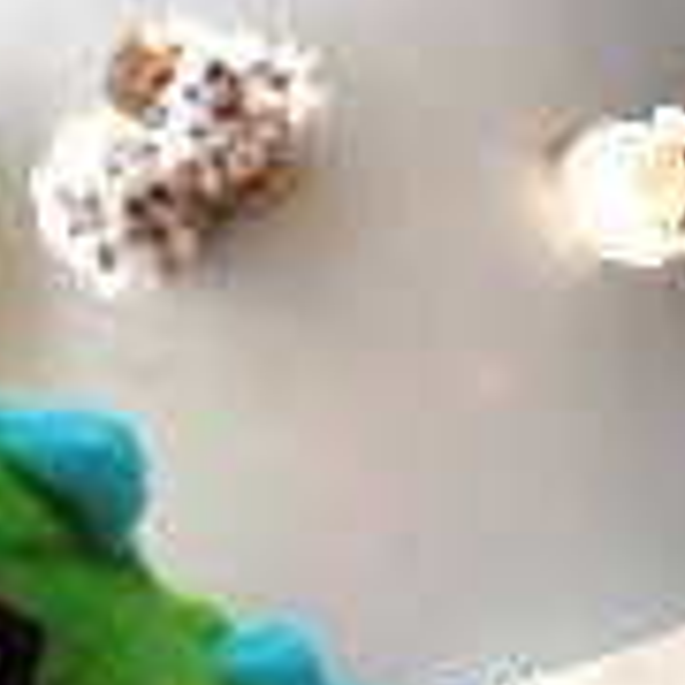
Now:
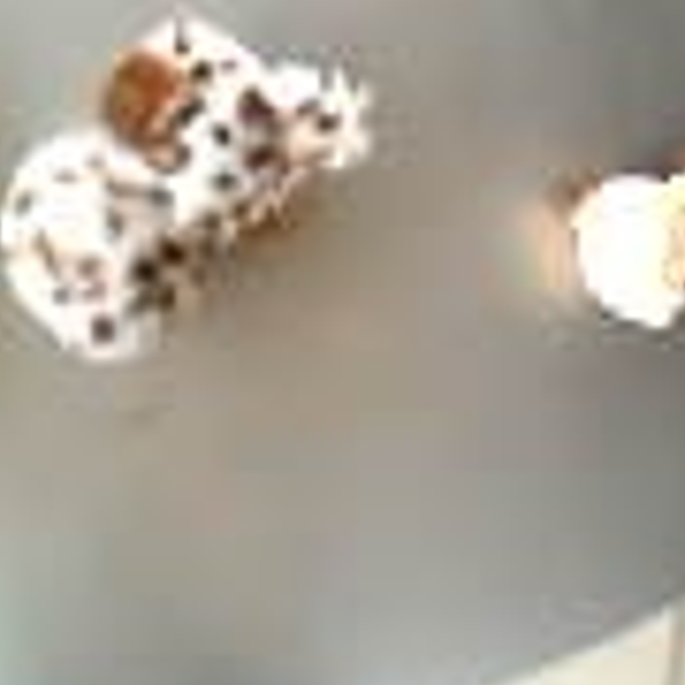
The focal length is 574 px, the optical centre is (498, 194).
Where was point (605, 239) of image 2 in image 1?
[588, 183]
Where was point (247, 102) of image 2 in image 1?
[211, 67]
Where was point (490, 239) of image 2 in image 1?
[483, 193]
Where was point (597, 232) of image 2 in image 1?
[581, 177]
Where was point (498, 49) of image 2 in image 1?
[473, 22]
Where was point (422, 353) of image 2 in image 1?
[423, 298]
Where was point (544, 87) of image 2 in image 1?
[522, 50]
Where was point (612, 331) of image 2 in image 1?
[618, 276]
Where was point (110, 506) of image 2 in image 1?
[140, 433]
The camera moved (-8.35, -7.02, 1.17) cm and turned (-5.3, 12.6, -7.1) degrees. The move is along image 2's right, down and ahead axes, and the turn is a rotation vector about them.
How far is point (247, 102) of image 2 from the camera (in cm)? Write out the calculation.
Same point in image 1: (211, 67)
Lens distortion: too large to triangulate
Depth by eye ≈ 19.1 cm
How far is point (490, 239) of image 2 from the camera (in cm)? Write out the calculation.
Same point in image 1: (483, 193)
Lens distortion: small
Without the rotation = (483, 193) rotated by (5.3, -12.6, 7.1) degrees = (357, 129)
Shift in x = 357 − 490 = -133 px
Pixels from centre = 357 − 498 = -141 px
Depth = (focal length × move right − pixels from centre × move ahead) / shift = (574 × (-8.35) − (-141) × 1.17) / (-133) = (-4792.9 − (-164.97)) / (-133) = -4627.93 / (-133) = 34.8 cm
